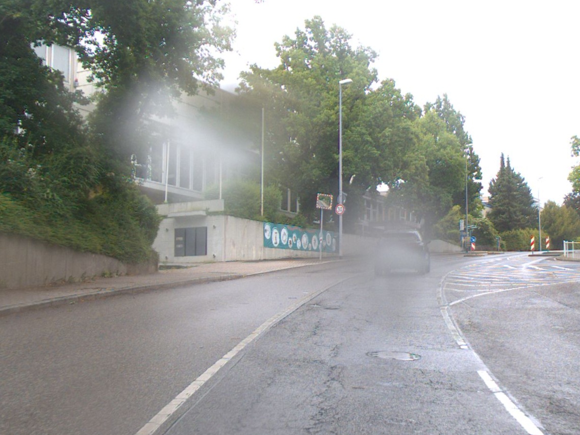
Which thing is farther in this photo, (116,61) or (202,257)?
(202,257)

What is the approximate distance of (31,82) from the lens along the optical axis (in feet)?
78.0

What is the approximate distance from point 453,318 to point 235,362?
650 cm

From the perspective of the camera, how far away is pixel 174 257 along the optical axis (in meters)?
47.0

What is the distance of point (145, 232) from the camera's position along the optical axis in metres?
30.9

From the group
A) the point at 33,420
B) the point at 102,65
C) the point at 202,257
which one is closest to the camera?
the point at 33,420

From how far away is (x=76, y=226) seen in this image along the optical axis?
23999 mm

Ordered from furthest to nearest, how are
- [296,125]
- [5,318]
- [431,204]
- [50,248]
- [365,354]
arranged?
[431,204] > [296,125] > [50,248] > [5,318] > [365,354]

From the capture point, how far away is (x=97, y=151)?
2574 centimetres

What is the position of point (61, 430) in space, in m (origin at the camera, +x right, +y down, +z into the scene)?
(-1.73, 1.55, 6.43)

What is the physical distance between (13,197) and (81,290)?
8.97ft

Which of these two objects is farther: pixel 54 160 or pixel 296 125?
pixel 296 125

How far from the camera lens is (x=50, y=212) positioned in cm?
2209

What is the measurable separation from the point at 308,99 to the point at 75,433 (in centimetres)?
5201

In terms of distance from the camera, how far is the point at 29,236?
65.7ft

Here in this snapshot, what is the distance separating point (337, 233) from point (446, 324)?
148ft

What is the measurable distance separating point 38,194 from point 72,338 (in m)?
10.1

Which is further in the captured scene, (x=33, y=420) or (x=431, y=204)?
(x=431, y=204)

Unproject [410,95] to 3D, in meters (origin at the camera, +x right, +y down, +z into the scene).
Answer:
(8.24, -7.91, 55.78)

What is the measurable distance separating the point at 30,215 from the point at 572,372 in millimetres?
14718

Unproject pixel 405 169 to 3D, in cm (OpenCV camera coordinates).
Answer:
(821, -328, 5817)

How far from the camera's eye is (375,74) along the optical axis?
57768 millimetres

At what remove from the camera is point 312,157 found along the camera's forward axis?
57.9 metres
